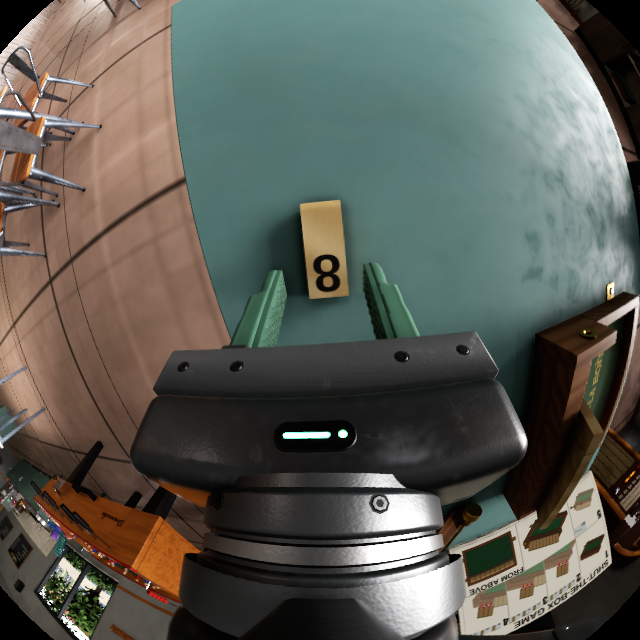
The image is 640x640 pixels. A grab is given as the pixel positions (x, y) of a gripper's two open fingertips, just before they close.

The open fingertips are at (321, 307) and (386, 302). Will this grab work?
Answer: No

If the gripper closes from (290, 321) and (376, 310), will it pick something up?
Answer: No

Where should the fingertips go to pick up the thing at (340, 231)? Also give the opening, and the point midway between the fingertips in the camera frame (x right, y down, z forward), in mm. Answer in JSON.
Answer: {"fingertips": [[291, 252], [359, 246]], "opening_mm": 51, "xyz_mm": [4, -53, 183]}

